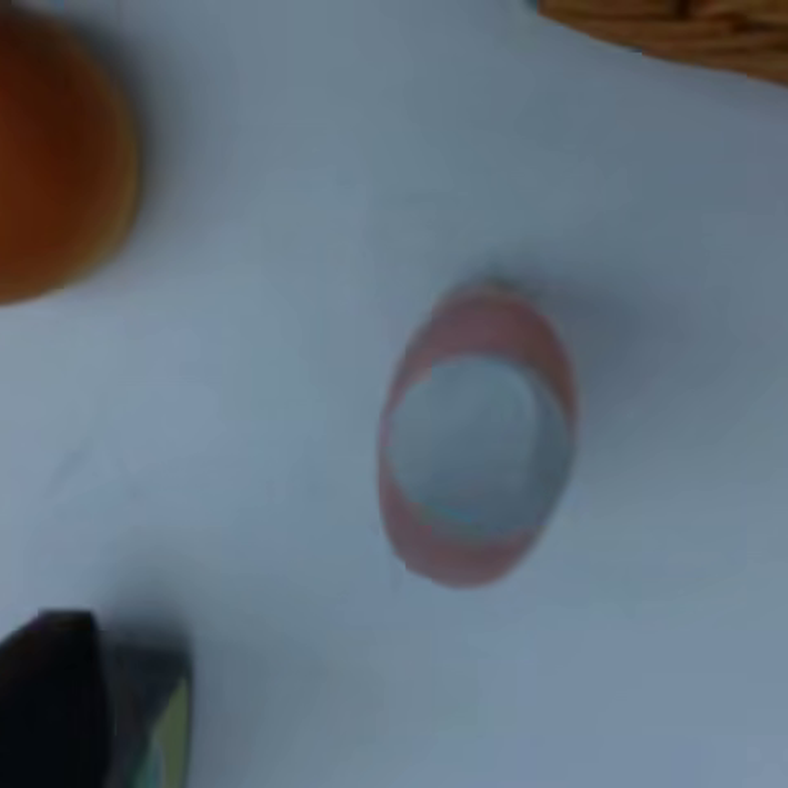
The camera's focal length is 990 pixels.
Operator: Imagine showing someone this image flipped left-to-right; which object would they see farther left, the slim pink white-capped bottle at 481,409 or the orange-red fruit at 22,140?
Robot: The slim pink white-capped bottle.
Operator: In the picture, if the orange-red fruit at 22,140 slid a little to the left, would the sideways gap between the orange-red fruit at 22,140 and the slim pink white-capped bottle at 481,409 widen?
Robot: Yes.
